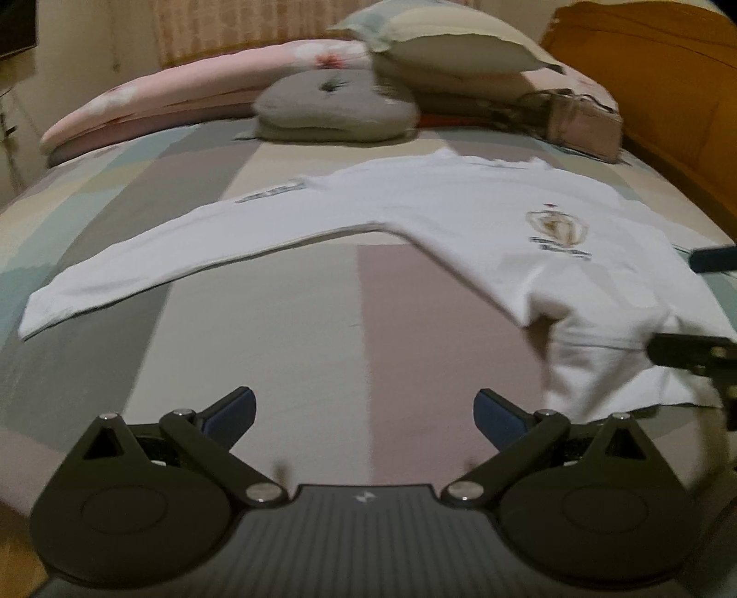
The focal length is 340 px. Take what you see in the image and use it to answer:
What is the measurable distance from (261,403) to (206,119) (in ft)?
2.896

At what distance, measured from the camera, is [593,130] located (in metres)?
0.614

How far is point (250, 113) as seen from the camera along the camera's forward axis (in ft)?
2.519

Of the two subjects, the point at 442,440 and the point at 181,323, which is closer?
the point at 442,440

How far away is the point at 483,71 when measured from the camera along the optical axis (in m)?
0.623

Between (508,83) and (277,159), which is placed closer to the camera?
(277,159)

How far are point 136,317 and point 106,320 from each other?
0.037 meters

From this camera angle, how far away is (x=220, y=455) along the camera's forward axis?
0.071m

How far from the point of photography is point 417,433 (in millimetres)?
192

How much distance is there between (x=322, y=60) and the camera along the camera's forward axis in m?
0.656

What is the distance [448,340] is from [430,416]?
6.4 cm

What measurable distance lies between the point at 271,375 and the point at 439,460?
0.120 metres

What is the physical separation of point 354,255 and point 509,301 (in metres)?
0.145

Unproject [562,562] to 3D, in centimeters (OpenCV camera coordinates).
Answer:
(3.1, 4.0, 3.7)

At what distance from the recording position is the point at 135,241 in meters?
0.335

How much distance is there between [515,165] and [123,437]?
60.4 cm

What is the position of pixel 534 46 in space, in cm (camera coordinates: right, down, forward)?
(38.2, -59.8, 53.1)

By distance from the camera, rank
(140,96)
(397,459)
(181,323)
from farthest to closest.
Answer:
(140,96)
(181,323)
(397,459)

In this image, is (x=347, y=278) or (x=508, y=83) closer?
(x=347, y=278)

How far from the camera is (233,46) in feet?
5.653

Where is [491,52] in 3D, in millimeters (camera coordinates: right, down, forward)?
(268, -549, 541)

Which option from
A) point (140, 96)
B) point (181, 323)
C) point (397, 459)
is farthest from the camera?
point (140, 96)

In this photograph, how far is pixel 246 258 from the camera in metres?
0.311
